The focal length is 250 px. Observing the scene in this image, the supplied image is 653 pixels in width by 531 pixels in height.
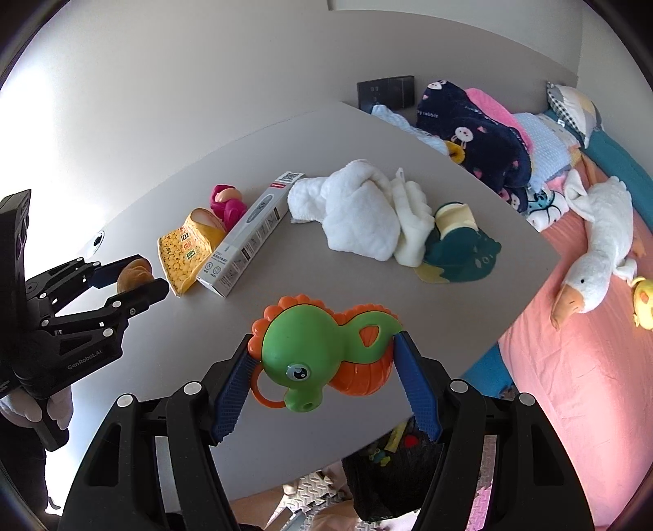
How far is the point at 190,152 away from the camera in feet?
1.228

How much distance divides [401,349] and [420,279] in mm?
124

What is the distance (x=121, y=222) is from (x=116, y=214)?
0.050m

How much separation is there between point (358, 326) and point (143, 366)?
237 mm

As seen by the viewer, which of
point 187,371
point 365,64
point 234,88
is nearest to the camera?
point 187,371

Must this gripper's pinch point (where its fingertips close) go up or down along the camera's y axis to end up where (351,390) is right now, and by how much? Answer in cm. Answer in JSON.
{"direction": "down", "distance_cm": 1.8}

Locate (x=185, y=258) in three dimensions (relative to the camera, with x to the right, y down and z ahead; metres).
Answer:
(-0.156, -0.017, 0.247)

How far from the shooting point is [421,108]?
0.463 metres

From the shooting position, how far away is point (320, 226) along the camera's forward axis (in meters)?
0.260

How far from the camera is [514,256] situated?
21.1 centimetres

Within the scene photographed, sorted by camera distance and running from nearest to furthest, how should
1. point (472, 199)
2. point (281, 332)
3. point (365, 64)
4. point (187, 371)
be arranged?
point (281, 332) → point (187, 371) → point (472, 199) → point (365, 64)

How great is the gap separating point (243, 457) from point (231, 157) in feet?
1.372

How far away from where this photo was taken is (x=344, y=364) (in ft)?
0.357

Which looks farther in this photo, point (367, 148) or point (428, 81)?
point (428, 81)

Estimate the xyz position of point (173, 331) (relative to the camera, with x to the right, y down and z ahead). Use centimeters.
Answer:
(-15.6, 5.8, 21.8)

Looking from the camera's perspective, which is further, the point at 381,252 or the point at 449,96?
the point at 449,96

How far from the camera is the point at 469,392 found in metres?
0.068

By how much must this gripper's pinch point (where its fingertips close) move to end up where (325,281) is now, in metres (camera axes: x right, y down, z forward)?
(-0.001, -0.030, 0.097)

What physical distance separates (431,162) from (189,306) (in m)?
0.350

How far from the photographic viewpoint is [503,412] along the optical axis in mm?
62

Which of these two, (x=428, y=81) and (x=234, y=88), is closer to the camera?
(x=234, y=88)

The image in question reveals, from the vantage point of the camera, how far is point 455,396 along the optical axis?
0.223ft

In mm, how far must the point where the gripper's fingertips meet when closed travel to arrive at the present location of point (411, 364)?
50

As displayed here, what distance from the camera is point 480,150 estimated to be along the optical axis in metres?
0.375

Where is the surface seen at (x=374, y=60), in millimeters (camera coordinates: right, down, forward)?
(106, -465, 390)

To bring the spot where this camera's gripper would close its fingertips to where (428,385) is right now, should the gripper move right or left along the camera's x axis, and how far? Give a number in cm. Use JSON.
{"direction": "right", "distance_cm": 3.4}

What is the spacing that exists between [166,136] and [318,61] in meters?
0.314
